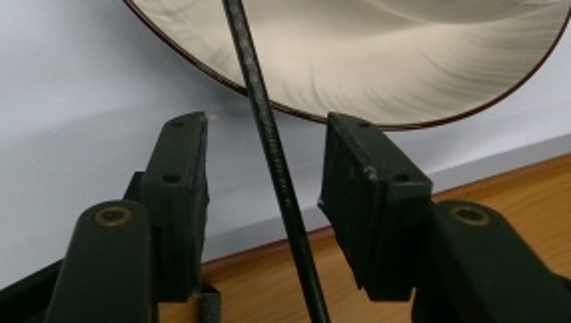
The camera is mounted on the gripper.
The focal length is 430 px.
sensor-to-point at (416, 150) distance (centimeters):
16.1
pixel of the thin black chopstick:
(264, 124)
